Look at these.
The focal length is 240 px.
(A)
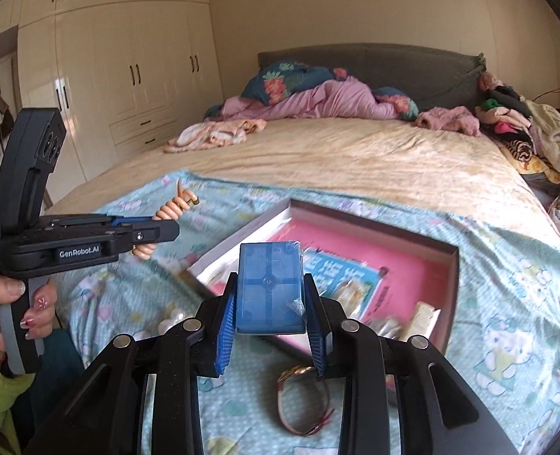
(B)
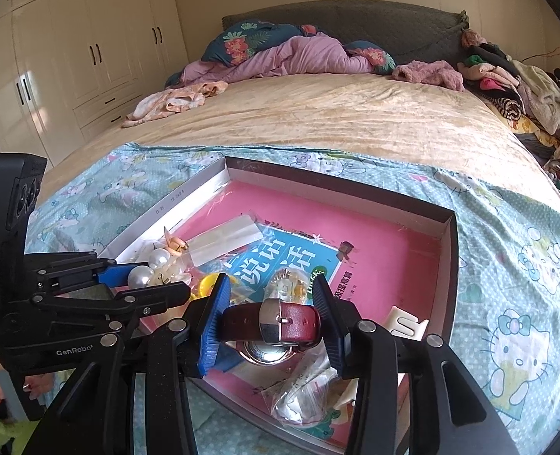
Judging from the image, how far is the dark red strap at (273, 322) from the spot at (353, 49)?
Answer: 149.8 cm
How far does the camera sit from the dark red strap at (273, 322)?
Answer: 8.3 cm
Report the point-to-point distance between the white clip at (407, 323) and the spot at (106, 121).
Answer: 249.9 cm
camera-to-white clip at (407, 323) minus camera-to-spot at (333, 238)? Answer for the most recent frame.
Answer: -11.0 cm
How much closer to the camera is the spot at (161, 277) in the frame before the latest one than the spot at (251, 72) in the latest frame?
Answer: 88.2 cm
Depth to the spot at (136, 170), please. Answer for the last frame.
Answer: 43.1 cm
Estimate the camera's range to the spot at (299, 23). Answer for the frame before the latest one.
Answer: 169.2 cm
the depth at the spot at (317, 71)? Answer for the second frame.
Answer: 112.9 cm
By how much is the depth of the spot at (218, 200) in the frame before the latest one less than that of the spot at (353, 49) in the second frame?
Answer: 51.5 cm
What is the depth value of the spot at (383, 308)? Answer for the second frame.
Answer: 16.9 cm
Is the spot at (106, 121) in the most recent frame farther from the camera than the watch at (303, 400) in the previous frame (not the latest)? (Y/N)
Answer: Y
